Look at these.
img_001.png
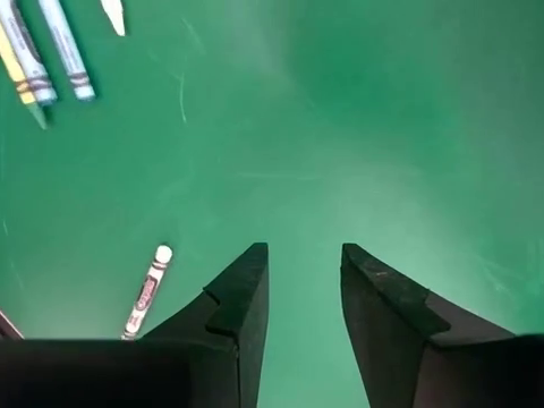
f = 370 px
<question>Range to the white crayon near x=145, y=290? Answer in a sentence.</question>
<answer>The depth at the white crayon near x=145, y=290 is 22.1 cm.</answer>
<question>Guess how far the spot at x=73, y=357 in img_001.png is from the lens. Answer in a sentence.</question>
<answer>The spot at x=73, y=357 in img_001.png lies at roughly 3.4 cm from the camera.</answer>
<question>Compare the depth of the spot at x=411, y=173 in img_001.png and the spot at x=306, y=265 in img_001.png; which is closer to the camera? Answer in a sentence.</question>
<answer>Of the spot at x=306, y=265 in img_001.png and the spot at x=411, y=173 in img_001.png, the one nearer the lens is the spot at x=411, y=173 in img_001.png.</answer>
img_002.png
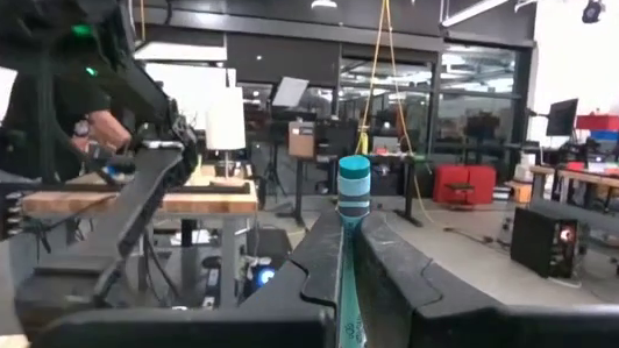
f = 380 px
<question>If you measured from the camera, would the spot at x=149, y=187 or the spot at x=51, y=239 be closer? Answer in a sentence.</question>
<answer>Of the spot at x=149, y=187 and the spot at x=51, y=239, the one in front from the camera's view is the spot at x=149, y=187.</answer>
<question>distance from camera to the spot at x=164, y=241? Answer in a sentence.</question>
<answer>The estimated depth of the spot at x=164, y=241 from the camera is 288.2 cm.</answer>
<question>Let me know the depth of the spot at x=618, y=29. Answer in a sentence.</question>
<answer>The spot at x=618, y=29 has a depth from the camera of 426.8 cm.</answer>
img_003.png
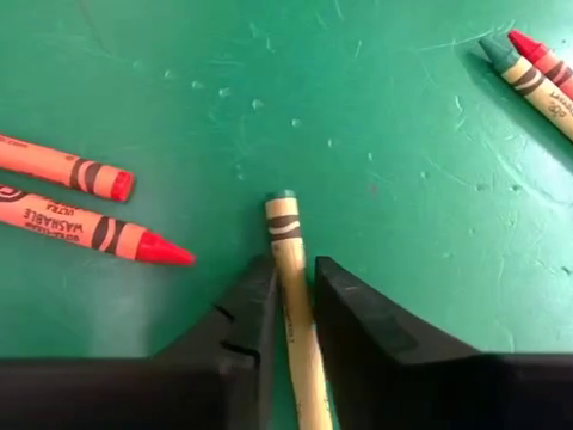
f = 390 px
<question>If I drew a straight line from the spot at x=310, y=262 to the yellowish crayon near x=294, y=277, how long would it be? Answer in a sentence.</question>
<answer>From the spot at x=310, y=262 to the yellowish crayon near x=294, y=277 it is 1.2 cm.</answer>
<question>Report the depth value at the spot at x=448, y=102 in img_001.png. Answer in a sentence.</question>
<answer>From where the picture was taken, the spot at x=448, y=102 in img_001.png is about 16.1 cm away.</answer>
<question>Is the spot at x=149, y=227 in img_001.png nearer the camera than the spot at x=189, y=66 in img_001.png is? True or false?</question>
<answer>False</answer>
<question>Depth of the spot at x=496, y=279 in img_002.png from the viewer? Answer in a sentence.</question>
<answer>The distance between the camera and the spot at x=496, y=279 in img_002.png comes out to 282.7 cm.</answer>
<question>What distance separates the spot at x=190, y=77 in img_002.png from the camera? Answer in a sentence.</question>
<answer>The distance between the camera and the spot at x=190, y=77 in img_002.png comes out to 483.3 cm.</answer>
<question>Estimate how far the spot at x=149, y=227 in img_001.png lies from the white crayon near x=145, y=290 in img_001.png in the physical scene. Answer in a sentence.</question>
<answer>From the white crayon near x=145, y=290 in img_001.png to the spot at x=149, y=227 in img_001.png it is 4.0 cm.</answer>
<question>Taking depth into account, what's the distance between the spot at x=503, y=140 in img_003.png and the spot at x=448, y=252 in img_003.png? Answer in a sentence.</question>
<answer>The direct distance between the spot at x=503, y=140 in img_003.png and the spot at x=448, y=252 in img_003.png works out to 4.6 cm.</answer>
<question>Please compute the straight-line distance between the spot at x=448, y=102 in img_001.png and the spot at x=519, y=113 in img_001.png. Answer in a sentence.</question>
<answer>A straight line from the spot at x=448, y=102 in img_001.png to the spot at x=519, y=113 in img_001.png would be 3.1 cm long.</answer>
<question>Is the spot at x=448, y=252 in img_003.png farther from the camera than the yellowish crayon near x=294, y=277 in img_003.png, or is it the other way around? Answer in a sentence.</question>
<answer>For the spot at x=448, y=252 in img_003.png versus the yellowish crayon near x=294, y=277 in img_003.png, the deeper object is the spot at x=448, y=252 in img_003.png.</answer>
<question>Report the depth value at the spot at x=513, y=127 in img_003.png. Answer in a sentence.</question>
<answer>The range from the camera to the spot at x=513, y=127 in img_003.png is 13.8 cm.</answer>
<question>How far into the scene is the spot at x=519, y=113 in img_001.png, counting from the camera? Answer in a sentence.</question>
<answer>The range from the camera to the spot at x=519, y=113 in img_001.png is 15.8 cm.</answer>
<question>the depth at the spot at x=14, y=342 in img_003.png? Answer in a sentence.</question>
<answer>The spot at x=14, y=342 in img_003.png appears at a camera distance of 9.2 cm.</answer>
